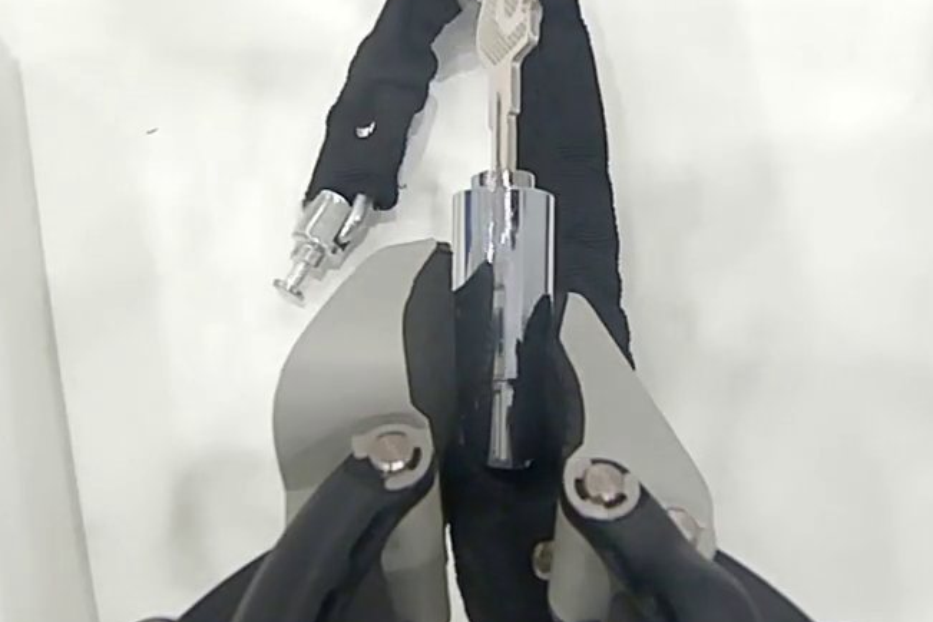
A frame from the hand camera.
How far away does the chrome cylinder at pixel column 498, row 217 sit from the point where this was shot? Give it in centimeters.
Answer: about 12.2 cm
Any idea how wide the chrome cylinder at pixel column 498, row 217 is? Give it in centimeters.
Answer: about 1.6 cm
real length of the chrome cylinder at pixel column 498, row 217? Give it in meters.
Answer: about 0.052 m
